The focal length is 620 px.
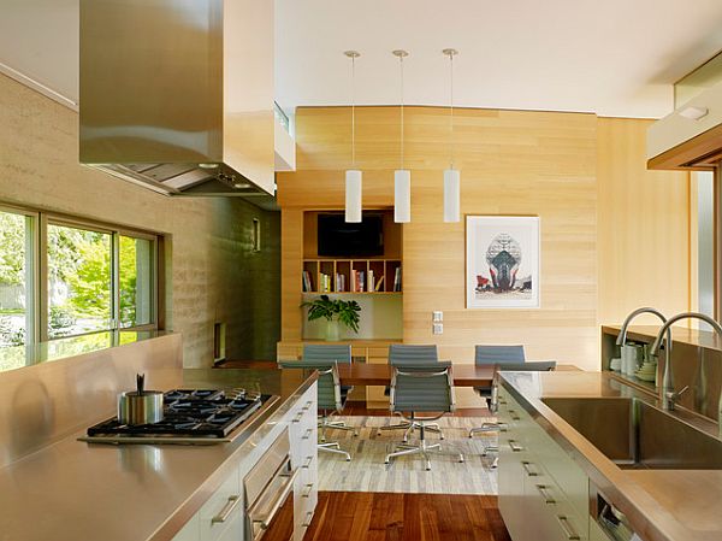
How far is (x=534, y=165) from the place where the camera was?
22.7 ft

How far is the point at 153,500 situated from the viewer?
141cm

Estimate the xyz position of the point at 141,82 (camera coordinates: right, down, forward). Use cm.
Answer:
(-76, -65, 212)

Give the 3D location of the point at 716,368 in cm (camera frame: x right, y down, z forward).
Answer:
(130, 36, 225)

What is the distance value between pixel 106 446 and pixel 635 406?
6.81 feet

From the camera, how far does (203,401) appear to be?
96.7 inches

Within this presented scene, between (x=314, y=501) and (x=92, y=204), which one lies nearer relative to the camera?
(x=314, y=501)

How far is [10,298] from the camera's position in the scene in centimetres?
449

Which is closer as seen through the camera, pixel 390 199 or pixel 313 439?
pixel 313 439

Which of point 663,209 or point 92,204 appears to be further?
point 663,209

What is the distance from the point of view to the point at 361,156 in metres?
6.93

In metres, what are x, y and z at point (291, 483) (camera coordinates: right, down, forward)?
(-0.29, 0.90, 2.59)

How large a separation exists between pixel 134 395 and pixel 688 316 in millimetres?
1992

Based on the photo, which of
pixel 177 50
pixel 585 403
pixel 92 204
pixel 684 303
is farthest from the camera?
pixel 684 303

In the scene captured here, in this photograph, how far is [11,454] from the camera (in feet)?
5.83

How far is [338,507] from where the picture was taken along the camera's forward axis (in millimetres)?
3898

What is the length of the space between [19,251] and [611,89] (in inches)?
212

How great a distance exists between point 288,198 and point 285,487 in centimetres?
489

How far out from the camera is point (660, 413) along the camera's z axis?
7.83 feet

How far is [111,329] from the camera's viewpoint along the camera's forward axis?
6.00m

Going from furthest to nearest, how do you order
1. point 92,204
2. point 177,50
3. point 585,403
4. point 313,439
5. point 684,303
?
point 684,303
point 92,204
point 313,439
point 585,403
point 177,50

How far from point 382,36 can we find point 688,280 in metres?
4.60

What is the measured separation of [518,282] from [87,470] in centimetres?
583
